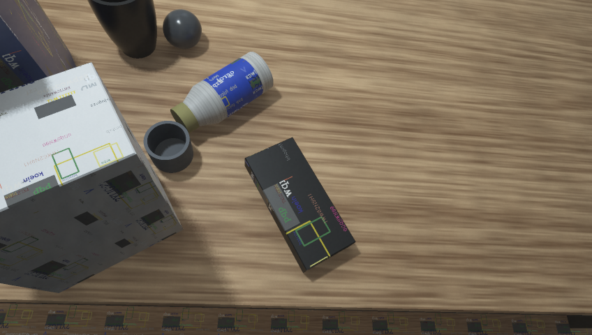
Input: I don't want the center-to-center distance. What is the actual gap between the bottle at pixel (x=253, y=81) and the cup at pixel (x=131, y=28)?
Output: about 7.5 cm
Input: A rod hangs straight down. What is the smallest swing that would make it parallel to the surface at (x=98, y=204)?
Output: about 0 degrees
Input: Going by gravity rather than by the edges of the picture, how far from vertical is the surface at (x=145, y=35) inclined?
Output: about 7 degrees
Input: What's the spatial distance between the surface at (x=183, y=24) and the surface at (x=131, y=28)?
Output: about 5.5 cm
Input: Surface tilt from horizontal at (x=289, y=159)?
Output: about 0 degrees
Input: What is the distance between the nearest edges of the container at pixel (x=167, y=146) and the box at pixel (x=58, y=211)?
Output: about 0.5 cm
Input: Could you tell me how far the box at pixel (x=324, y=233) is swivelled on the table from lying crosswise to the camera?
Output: about 61 degrees
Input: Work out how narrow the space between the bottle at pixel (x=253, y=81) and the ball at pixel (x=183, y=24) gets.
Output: about 5.3 cm
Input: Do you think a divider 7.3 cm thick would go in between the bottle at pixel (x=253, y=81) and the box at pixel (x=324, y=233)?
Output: no
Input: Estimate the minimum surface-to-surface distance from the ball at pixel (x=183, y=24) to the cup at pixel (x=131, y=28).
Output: about 0.6 cm
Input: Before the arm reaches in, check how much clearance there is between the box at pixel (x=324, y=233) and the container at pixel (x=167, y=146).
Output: about 5.4 cm
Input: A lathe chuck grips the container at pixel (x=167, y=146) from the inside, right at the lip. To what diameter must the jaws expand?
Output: about 3.6 cm
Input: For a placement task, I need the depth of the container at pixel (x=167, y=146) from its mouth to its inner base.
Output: about 3.1 cm
